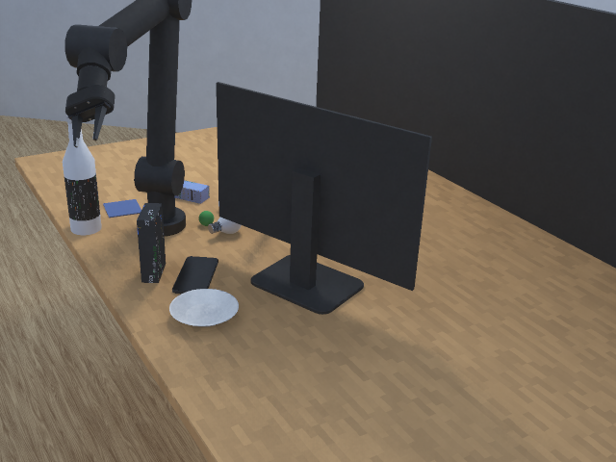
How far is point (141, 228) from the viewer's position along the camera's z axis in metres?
1.584

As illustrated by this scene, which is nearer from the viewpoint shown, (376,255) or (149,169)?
(376,255)

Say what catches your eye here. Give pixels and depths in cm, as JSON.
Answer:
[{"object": "bulb", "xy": [223, 226], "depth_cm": 183.7}, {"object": "bottle", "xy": [81, 187], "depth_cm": 178.2}]

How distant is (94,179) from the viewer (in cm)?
180.4

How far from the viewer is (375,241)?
4.903 feet

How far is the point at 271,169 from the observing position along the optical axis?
1.600 metres

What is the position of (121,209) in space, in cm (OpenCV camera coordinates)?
(-50.3, -5.9, 197.4)

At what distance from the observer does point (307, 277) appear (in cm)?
161.2

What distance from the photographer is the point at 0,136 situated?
184.19 inches

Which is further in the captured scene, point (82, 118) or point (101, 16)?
point (101, 16)

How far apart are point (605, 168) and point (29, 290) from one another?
2.322m

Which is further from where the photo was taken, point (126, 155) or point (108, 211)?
point (126, 155)

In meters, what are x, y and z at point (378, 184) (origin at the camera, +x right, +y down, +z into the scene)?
(0.139, -0.092, 1.440)

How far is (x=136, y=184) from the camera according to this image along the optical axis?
1807mm

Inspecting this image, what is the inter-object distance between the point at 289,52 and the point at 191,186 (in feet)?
8.668

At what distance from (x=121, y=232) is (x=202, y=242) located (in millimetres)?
214

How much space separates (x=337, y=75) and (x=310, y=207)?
1.229m

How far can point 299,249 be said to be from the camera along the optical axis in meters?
1.597
